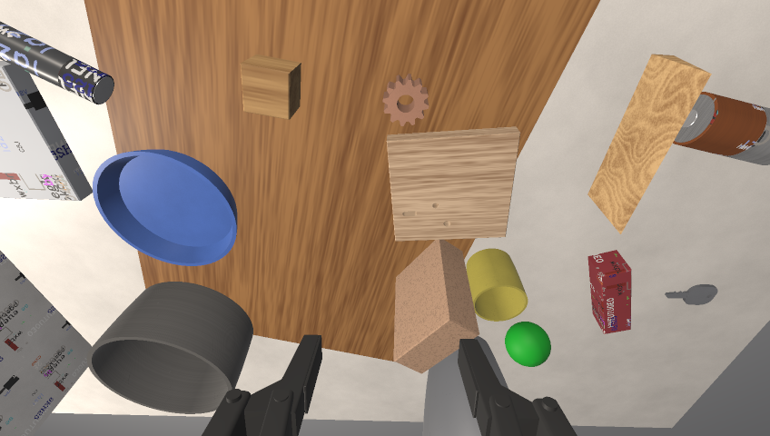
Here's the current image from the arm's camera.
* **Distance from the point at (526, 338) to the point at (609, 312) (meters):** 0.076m
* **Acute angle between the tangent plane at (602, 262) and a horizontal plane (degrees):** 90 deg
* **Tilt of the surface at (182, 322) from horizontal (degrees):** 88 deg
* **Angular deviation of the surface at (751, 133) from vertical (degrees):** 81 deg
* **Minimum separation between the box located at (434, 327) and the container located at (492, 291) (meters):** 0.011m
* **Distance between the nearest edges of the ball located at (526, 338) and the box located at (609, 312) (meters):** 0.048m
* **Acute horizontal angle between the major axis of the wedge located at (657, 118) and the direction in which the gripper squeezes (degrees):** 88 deg
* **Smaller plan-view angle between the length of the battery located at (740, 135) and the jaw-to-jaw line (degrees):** 11 deg
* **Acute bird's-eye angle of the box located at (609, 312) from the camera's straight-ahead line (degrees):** 25 deg
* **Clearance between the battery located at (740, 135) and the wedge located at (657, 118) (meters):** 0.016m
